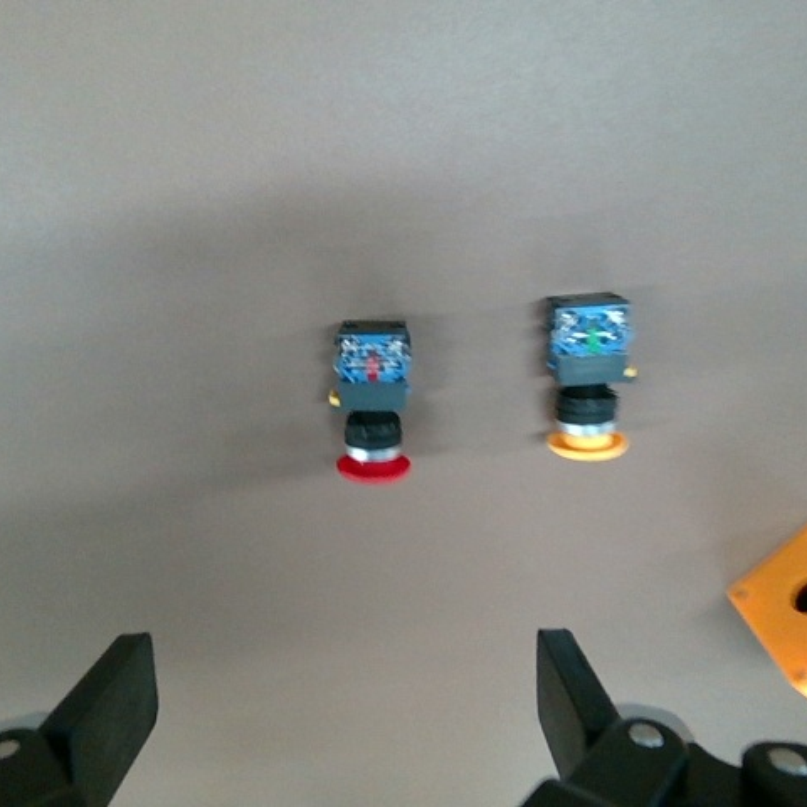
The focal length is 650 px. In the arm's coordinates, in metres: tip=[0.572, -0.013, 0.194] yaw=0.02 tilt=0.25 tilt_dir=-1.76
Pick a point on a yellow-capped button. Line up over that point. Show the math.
Yellow-capped button: pixel (589, 382)
Where the gripper would land: (380, 412)
Error right in the picture: about 0.098 m
Error up in the picture: about 0.016 m
Picture right, in the arm's axes = (cos(yaw), sin(yaw)) = (cos(0.02), sin(0.02)) = (1.000, 0.020)
Picture up, in the arm's axes = (-sin(yaw), cos(yaw)) = (-0.020, 1.000)
Move = error right * picture right + error up * picture up = 0.098 * (1.000, 0.020) + 0.016 * (-0.020, 1.000) = (0.098, 0.018) m
Goal = tip + move = (0.572, -0.013) + (0.098, 0.018) = (0.670, 0.005) m
Length of the move = sqrt(0.098^2 + 0.018^2) = 0.100 m
Lined up before moving (within 0.02 m)? 0.100 >= 0.02, so no
